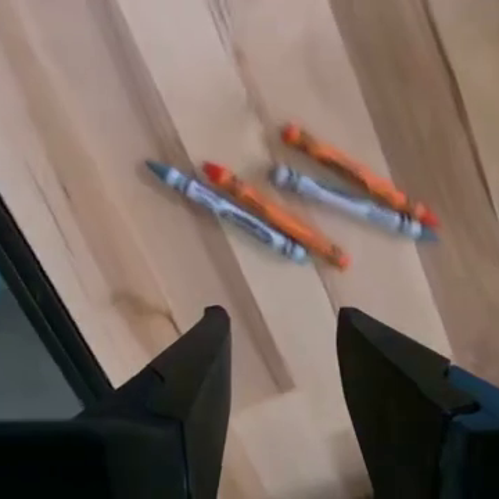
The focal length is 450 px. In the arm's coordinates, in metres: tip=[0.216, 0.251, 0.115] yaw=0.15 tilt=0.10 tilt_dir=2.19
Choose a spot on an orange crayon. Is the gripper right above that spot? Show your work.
Orange crayon: pixel (287, 223)
Spot straight below the gripper: (281, 224)
Gap right in the image ≈ 0.003 m
Gap up in the image ≈ 0.001 m
Image right, in the arm's axes = (cos(yaw), sin(yaw)) = (cos(0.15), sin(0.15)) = (0.989, 0.149)
Image up, in the arm's axes = (-sin(yaw), cos(yaw)) = (-0.149, 0.989)
Move = gap right × image right + gap up × image up = 0.003 × (0.989, 0.149) + 0.001 × (-0.149, 0.989) = (0.003, 0.001) m
Target = tip + move = (0.216, 0.251) + (0.003, 0.001) = (0.219, 0.252) m
Distance to move = √(0.003² + 0.001²) = 0.003 m
Lined up (within 0.02 m)? 0.003 < 0.02, so yes
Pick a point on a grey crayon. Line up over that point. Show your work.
Grey crayon: pixel (198, 193)
Spot straight below the gripper: (281, 224)
Gap right in the image ≈ -0.040 m
Gap up in the image ≈ 0.016 m
Image right, in the arm's axes = (cos(yaw), sin(yaw)) = (cos(0.15), sin(0.15)) = (0.989, 0.149)
Image up, in the arm's axes = (-sin(yaw), cos(yaw)) = (-0.149, 0.989)
Move = gap right × image right + gap up × image up = -0.040 × (0.989, 0.149) + 0.016 × (-0.149, 0.989) = (-0.042, 0.010) m
Target = tip + move = (0.216, 0.251) + (-0.042, 0.010) = (0.174, 0.261) m
Distance to move = √((-0.042)² + 0.010²) = 0.043 m
Lined up to begin with (within 0.02 m)? 0.043 ≥ 0.02, so no
